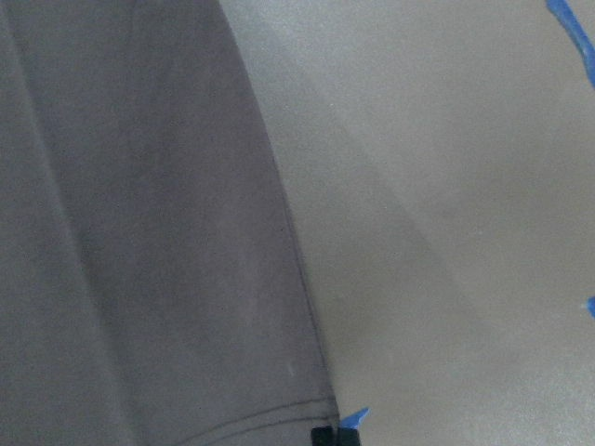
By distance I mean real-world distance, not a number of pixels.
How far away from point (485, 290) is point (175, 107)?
18.7 cm

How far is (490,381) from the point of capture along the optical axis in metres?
0.212

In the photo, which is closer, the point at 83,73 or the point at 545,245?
the point at 545,245

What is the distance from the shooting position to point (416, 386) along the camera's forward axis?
8.44 inches

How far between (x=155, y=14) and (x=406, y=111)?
146 mm

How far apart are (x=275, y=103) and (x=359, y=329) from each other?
126 millimetres

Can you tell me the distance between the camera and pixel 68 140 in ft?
0.771

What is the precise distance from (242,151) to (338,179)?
0.173 ft

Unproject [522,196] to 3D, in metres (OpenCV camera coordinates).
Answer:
(0.112, -0.013, 0.216)

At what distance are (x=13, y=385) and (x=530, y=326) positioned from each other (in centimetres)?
27.0

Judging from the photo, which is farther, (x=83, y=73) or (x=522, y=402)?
(x=83, y=73)

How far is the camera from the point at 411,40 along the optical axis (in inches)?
8.88

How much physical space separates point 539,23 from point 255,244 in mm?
186

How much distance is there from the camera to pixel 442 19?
22.5 centimetres

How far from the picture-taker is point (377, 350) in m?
0.217

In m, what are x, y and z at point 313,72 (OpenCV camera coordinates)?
(0.008, -0.080, 0.228)

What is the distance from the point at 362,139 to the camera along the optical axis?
0.736ft

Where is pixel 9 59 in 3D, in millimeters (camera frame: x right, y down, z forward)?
(-163, -91, 241)

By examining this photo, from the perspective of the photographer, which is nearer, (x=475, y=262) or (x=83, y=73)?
(x=475, y=262)

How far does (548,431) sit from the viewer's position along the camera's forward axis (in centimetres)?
20.8

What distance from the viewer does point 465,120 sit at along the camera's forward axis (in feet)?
0.724
